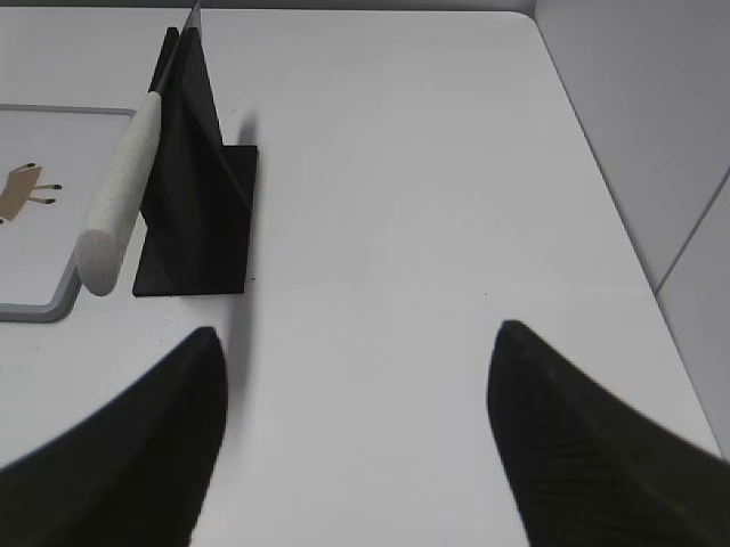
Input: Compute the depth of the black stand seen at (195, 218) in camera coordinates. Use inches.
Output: Somewhere near 15.2 inches.
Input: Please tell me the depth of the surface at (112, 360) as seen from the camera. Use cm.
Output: The camera is 36.8 centimeters from the surface at (112, 360).
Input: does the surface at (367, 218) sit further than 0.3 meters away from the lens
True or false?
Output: true
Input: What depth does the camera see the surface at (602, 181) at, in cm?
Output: Close to 48.5 centimeters.
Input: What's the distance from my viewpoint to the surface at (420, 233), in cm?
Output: 44.3 centimeters.
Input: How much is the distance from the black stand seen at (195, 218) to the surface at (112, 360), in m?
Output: roughly 0.107 meters
